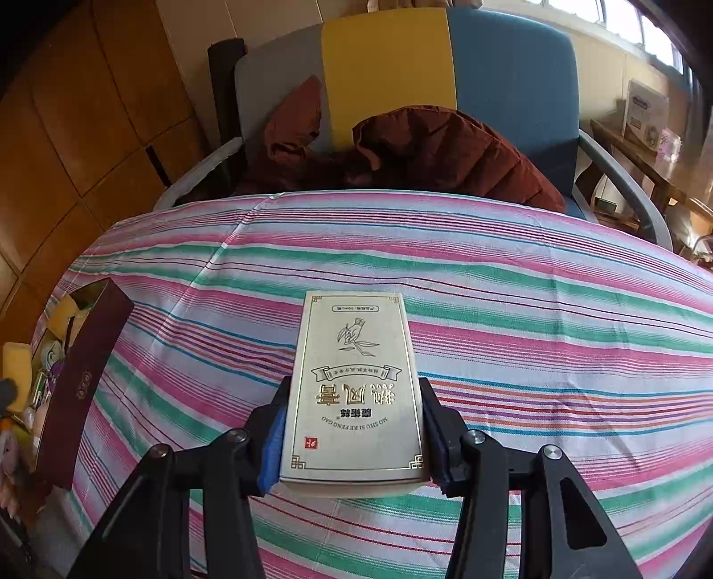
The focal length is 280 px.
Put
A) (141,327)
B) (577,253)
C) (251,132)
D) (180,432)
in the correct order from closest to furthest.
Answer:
1. (180,432)
2. (577,253)
3. (141,327)
4. (251,132)

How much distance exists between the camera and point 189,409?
17.5 cm

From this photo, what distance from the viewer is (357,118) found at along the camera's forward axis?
66.7 centimetres

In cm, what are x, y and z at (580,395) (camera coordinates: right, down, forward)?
(15.6, 5.8, 13.4)

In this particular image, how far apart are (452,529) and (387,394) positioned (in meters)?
0.099

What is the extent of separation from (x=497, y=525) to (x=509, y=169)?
0.443 m

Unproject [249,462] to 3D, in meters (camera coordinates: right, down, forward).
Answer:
(-0.032, 0.046, 0.070)

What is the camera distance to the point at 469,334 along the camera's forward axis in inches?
7.16

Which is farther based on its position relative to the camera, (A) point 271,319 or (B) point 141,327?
(B) point 141,327

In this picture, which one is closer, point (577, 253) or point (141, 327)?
point (577, 253)

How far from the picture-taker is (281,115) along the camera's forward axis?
0.590 m

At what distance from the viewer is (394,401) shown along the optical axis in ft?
0.322

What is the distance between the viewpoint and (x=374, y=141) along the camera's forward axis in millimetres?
411

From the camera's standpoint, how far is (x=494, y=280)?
0.205 meters

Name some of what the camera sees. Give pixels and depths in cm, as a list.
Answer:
- card box [354,392]: 10.0 cm

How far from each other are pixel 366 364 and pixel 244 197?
0.382 metres

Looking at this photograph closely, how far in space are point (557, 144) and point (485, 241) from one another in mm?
655

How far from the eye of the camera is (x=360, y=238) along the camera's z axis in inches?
10.24
